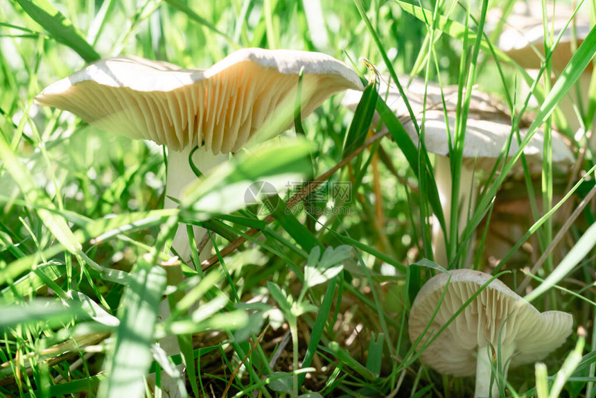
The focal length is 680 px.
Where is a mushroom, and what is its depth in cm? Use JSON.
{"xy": [199, 107], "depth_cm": 12.7}
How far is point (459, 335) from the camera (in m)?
0.139
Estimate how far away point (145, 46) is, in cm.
18.5
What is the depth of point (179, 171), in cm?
13.8
